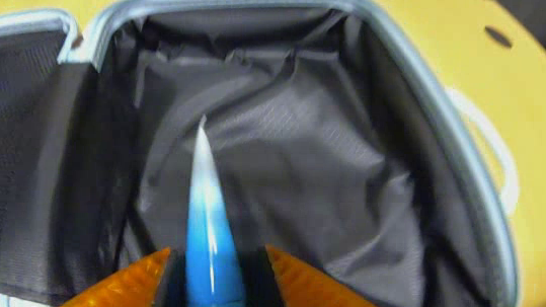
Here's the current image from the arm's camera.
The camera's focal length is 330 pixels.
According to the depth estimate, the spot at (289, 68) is 0.250 m from the camera.
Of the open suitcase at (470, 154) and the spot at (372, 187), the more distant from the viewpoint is the spot at (372, 187).
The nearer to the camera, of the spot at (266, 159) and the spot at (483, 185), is the spot at (483, 185).
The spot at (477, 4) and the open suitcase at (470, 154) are 0.470 m apart.
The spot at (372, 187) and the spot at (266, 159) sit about 0.074 m from each other.
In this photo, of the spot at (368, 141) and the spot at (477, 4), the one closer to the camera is the spot at (368, 141).
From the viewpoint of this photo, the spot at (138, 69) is 0.227 m away.
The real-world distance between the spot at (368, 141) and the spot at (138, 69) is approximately 0.185 m.
